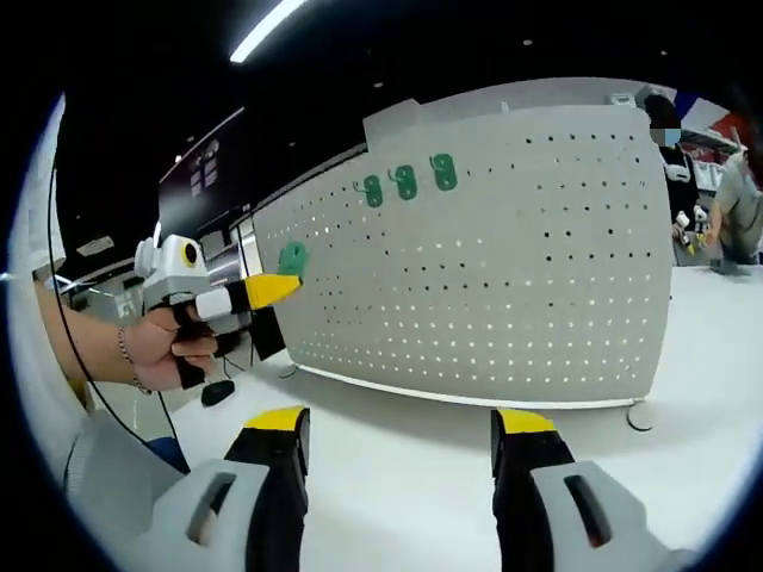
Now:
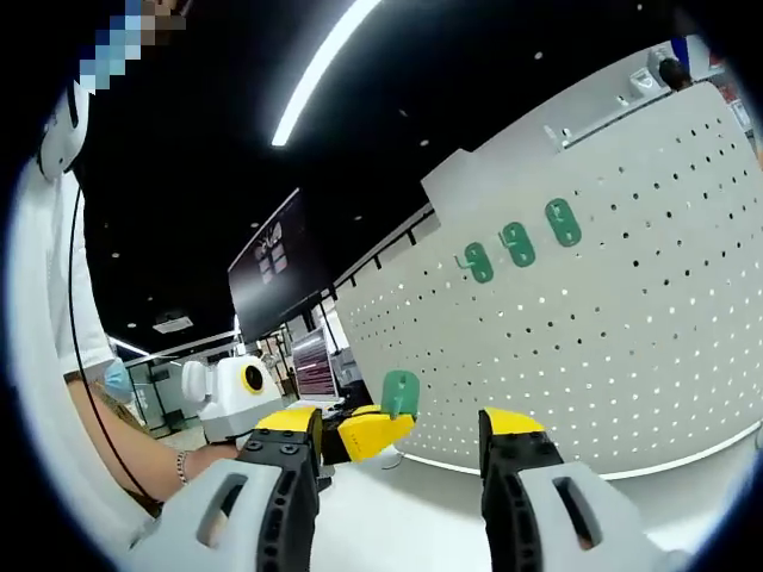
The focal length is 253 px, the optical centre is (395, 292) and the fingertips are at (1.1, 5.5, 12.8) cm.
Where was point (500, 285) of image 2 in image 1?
[387, 210]
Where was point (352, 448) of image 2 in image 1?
[252, 296]
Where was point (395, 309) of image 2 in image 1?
[302, 223]
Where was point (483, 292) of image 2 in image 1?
[373, 215]
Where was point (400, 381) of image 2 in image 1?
[294, 252]
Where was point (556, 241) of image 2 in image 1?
[435, 184]
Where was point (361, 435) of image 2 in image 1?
[261, 288]
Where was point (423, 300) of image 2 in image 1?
[325, 217]
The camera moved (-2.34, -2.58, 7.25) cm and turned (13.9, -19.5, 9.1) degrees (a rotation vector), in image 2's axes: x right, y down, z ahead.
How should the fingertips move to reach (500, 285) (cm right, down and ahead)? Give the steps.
Same point in image 1: (387, 210)
Lens distortion: too large to triangulate
Depth ≈ 25.0 cm
Right of the camera ≈ 11.0 cm
Down from the camera ≈ -0.8 cm
Offset = (right, down, depth) - fingertips = (11.0, -0.8, 25.0) - (1.1, 5.5, 12.8) = (9.9, -6.3, 12.2) cm
Between the fingers? no
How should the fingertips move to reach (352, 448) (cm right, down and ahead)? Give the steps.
Same point in image 1: (252, 296)
Lens distortion: too large to triangulate
Depth ≈ 13.7 cm
Right of the camera ≈ -2.8 cm
Down from the camera ≈ 9.9 cm
Offset = (right, down, depth) - fingertips = (-2.8, 9.9, 13.7) - (1.1, 5.5, 12.8) = (-3.9, 4.4, 0.9) cm
Between the fingers? no
